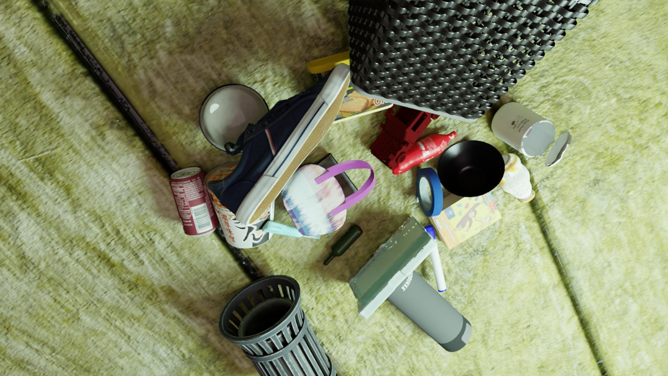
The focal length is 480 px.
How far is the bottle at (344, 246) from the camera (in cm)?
95.7
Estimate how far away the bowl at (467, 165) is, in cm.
93.1
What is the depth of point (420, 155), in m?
0.891
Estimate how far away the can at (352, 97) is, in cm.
82.8
